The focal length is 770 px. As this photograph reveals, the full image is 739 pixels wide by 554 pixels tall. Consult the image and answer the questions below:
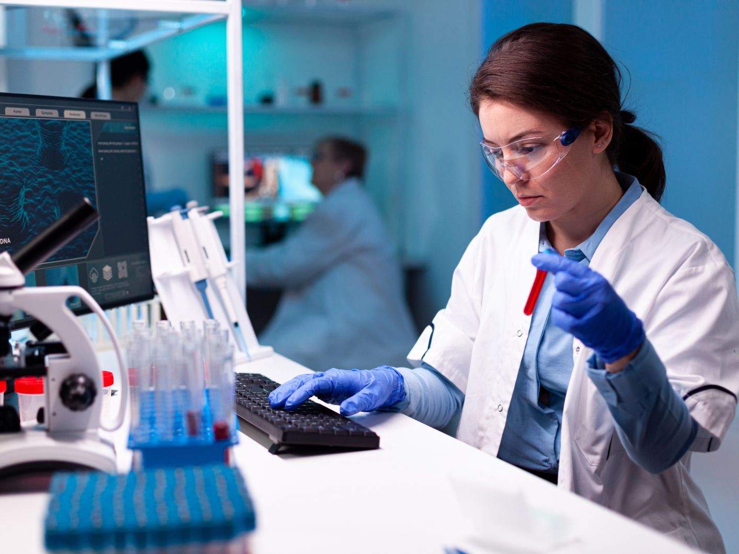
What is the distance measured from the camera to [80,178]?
4.51 ft

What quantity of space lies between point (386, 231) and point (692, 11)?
6.55 feet

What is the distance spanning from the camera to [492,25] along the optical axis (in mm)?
3002

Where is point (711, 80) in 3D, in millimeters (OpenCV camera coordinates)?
(951, -548, 2127)

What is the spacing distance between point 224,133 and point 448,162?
1.47 meters

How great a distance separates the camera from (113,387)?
4.49 ft

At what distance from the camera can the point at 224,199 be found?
4.59 m

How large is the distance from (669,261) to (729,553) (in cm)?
122

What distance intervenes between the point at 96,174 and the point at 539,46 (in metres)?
0.83

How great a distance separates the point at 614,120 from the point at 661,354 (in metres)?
0.44

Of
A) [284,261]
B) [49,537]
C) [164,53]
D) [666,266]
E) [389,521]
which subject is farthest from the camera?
[164,53]

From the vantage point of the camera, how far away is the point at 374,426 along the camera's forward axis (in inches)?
47.7

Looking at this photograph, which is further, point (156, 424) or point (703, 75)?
point (703, 75)

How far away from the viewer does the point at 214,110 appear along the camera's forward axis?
427 cm

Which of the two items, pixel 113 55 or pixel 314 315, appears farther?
pixel 314 315

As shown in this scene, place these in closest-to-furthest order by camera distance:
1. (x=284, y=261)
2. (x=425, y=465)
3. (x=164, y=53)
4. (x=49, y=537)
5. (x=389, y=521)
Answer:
1. (x=49, y=537)
2. (x=389, y=521)
3. (x=425, y=465)
4. (x=284, y=261)
5. (x=164, y=53)

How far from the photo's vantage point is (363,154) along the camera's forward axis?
407 cm

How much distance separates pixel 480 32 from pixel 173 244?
2.38 m

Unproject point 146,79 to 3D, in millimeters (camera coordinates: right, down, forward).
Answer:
(-973, -864, 3358)

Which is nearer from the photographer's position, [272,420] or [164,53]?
[272,420]

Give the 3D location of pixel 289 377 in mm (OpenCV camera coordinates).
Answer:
(-159, 198, 1515)

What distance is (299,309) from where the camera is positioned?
3.94 metres

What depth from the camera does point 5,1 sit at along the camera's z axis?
147cm
